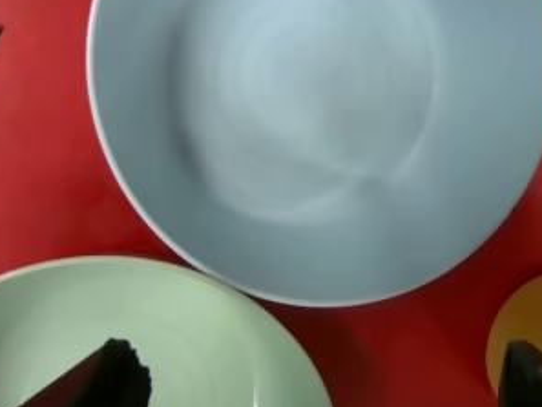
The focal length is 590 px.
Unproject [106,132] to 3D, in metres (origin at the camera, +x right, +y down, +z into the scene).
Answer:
(-0.038, -0.017, 0.140)

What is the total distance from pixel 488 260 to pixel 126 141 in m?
0.134

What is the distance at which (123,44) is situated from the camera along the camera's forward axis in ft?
0.488

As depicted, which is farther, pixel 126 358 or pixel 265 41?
pixel 265 41

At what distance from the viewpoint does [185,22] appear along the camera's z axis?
0.580 ft

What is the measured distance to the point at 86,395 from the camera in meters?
0.078

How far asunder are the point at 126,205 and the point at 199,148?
0.029 meters

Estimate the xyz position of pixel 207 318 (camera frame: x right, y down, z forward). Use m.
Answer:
(-0.020, 0.036, 0.194)

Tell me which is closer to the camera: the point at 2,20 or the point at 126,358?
the point at 126,358

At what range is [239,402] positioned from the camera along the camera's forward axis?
201mm

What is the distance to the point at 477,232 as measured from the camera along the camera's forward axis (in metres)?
0.157

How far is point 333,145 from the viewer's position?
19.3cm

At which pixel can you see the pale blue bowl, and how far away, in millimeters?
[323,70], 189 millimeters

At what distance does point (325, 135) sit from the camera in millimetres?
192

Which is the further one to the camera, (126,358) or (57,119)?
(57,119)

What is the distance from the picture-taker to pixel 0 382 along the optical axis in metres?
0.193

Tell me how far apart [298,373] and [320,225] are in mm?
47

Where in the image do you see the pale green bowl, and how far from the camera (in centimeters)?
[201, 369], 19.8 centimeters

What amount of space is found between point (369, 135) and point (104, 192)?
0.282 feet
